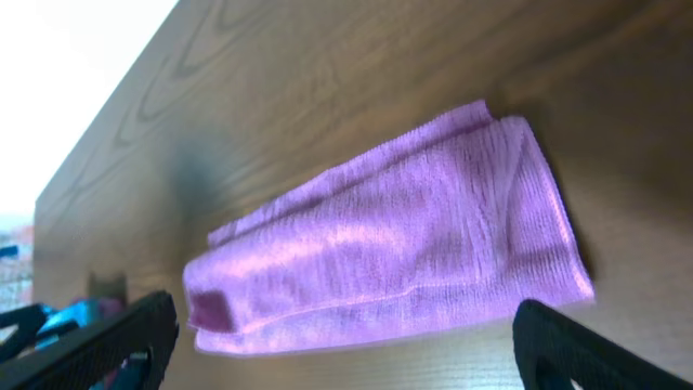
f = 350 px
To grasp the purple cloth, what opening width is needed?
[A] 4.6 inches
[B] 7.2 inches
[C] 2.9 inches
A
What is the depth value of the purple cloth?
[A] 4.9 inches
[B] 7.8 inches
B
